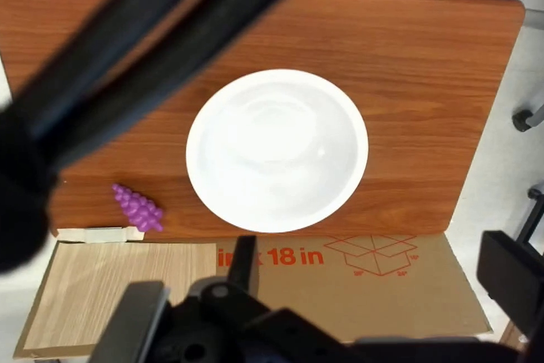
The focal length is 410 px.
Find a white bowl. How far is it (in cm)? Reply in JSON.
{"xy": [276, 162], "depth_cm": 54.3}
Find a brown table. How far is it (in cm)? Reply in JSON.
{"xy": [416, 67], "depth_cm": 49.8}
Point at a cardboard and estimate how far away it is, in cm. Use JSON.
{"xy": [422, 300], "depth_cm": 57.1}
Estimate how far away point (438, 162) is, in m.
0.581
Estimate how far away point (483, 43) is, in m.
0.492
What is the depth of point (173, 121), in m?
0.498
